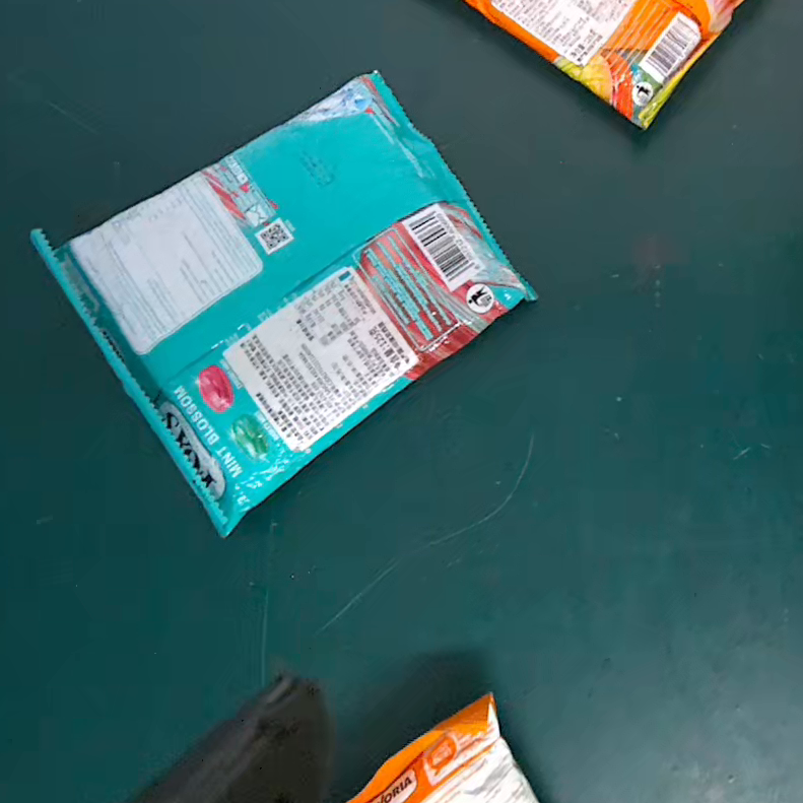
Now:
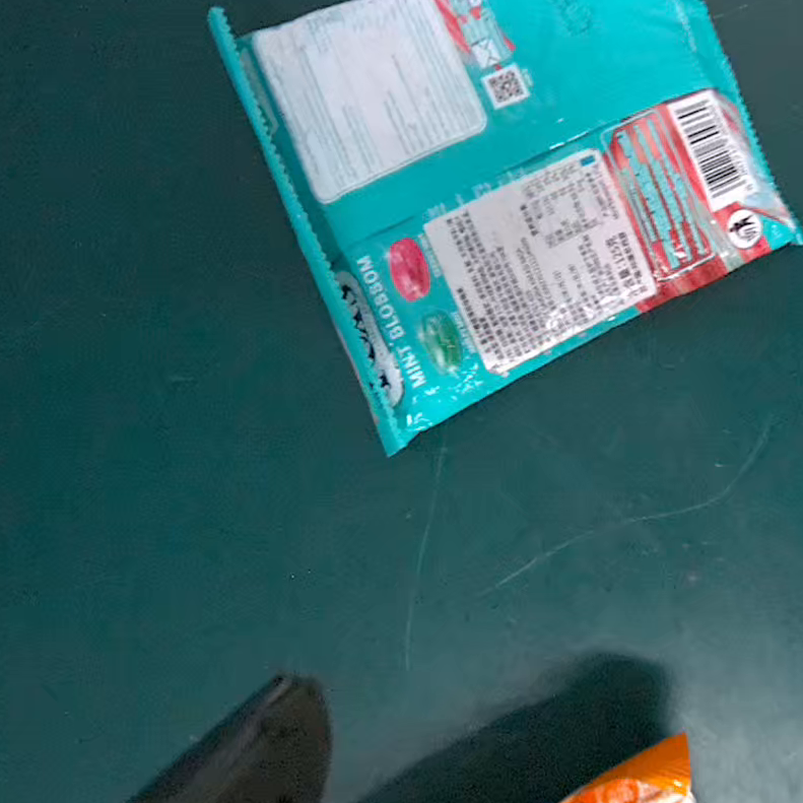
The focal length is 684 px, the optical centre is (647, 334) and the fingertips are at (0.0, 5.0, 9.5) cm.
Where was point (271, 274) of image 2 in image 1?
[105, 417]
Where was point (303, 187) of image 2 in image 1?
[122, 346]
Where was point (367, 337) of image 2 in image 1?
[190, 448]
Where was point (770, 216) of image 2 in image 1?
[500, 285]
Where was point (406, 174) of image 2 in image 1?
[203, 318]
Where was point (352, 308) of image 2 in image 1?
[176, 428]
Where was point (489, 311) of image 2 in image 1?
[284, 405]
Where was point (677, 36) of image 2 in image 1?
[405, 169]
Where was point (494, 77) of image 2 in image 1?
[265, 231]
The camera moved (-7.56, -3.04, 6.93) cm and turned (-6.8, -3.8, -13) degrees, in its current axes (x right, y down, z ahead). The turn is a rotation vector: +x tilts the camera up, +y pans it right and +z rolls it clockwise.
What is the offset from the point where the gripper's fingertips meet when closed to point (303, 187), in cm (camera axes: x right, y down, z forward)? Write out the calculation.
In image 1: (122, 346)
Lens distortion: small
With the camera's turn undone = (122, 346) rotated by (6.8, 3.8, 13) degrees = (203, 157)
Parallax in x = 203 - 303 = -100 px
Pixels from centre = 203 - 647 = -444 px
Depth = (focal length * move right - pixels from centre * move ahead) / parallax = (684 * (-7.56) - (-444) * 6.93) / (-100) = (-5171.04 - (-3076.92)) / (-100) = -2094.12 / (-100) = 20.9 cm
Right of the camera: about -10.5 cm
Down from the camera: about -4.2 cm
From the fingertips = (right, down, depth) - fingertips = (-10.5, -4.2, 20.9) - (0.0, 5.0, 9.5) = (-10.5, -9.2, 11.4) cm
Between the fingers? no
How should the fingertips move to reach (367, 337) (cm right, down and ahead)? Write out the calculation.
In image 1: (190, 448)
Lens distortion: small
With the camera's turn undone = (190, 448) rotated by (6.8, 3.8, 13) degrees = (250, 268)
Parallax in x = 250 - 367 = -117 px
Pixels from centre = 250 - 647 = -397 px
Depth = (focal length * move right - pixels from centre * move ahead) / parallax = (684 * (-7.56) - (-397) * 6.93) / (-117) = (-5171.04 - (-2751.21)) / (-117) = -2419.83 / (-117) = 20.7 cm
Right of the camera = (x - centre x) * depth / focal length = (367 - 647) * 20.7 / 684 = -8.5 cm
Down from the camera = (y - centre y) * depth / focal length = (337 - 334) * 20.7 / 684 = 0.1 cm
From the fingertips = (right, down, depth) - fingertips = (-8.5, 0.1, 20.7) - (0.0, 5.0, 9.5) = (-8.5, -4.9, 11.2) cm
Between the fingers? no
